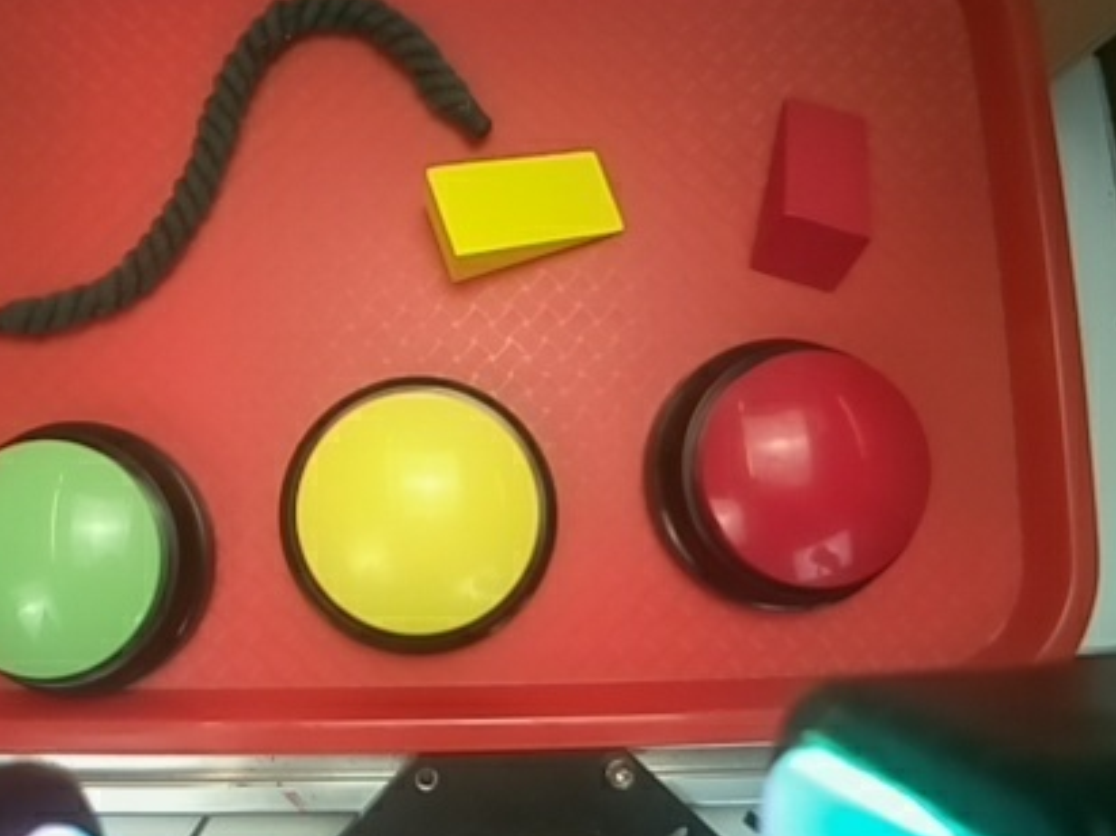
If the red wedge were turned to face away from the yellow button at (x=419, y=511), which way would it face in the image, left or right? right
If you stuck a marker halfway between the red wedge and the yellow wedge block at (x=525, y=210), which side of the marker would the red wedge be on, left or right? right
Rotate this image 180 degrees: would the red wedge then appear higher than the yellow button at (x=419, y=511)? no
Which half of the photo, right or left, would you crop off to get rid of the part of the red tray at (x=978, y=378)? right
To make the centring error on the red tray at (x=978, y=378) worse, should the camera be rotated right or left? left
